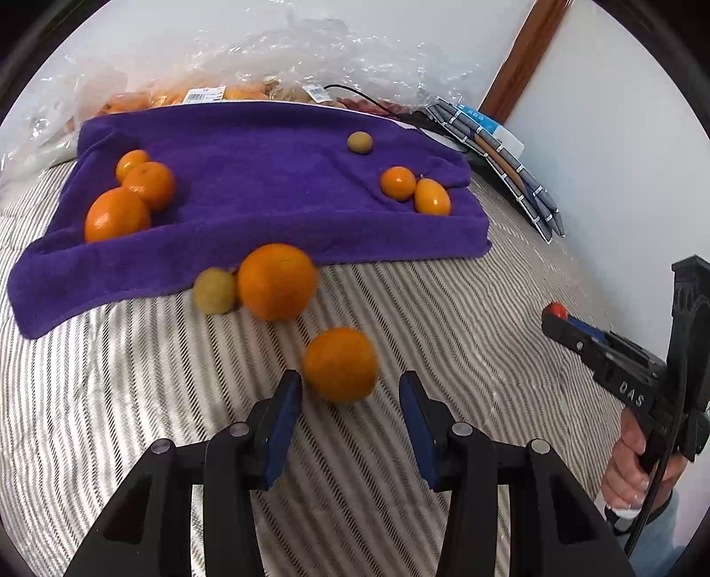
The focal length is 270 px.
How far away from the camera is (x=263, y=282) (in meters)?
0.119

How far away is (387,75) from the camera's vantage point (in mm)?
329

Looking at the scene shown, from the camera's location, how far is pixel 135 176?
11.9 centimetres

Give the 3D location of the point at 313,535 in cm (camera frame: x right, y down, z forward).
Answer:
(-1.6, 9.8, 8.6)

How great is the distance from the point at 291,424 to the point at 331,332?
4.4cm

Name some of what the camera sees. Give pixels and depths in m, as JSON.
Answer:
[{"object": "small greenish fruit", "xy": [360, 142], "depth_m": 0.255}, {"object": "orange", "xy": [341, 364], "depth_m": 0.111}, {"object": "purple towel", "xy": [266, 187], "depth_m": 0.190}]

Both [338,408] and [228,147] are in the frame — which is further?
[228,147]

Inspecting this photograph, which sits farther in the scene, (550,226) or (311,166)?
(550,226)

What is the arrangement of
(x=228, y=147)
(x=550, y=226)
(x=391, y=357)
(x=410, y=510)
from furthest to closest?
(x=550, y=226) → (x=228, y=147) → (x=391, y=357) → (x=410, y=510)

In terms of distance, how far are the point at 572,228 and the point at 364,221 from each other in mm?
574

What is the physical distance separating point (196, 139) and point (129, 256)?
0.183 metres

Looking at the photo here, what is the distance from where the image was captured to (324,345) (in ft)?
0.375

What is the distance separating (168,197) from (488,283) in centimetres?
26.0

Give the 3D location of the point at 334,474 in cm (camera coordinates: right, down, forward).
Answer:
(-0.7, 7.4, 10.5)

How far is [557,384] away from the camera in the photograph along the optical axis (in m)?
0.184

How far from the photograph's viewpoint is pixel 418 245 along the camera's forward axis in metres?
0.185

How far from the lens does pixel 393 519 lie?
0.325 ft

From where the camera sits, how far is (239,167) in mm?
196
